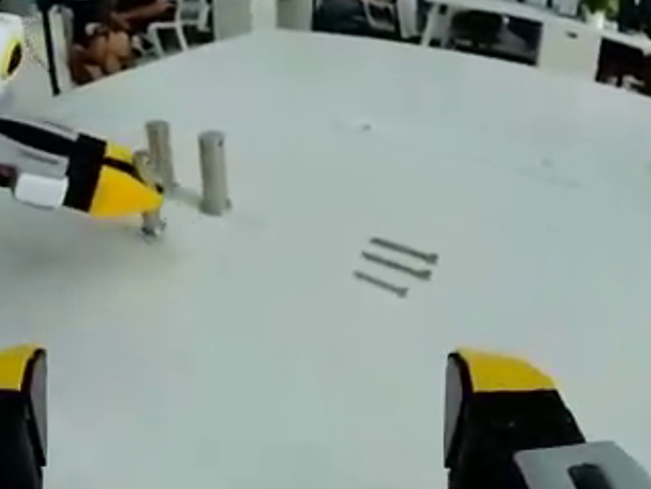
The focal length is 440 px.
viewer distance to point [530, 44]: 138.7 in.
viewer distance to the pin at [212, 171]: 12.6 in.
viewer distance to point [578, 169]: 17.8 in.
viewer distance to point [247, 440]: 7.5 in.
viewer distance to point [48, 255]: 10.8 in.
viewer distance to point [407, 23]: 158.8 in.
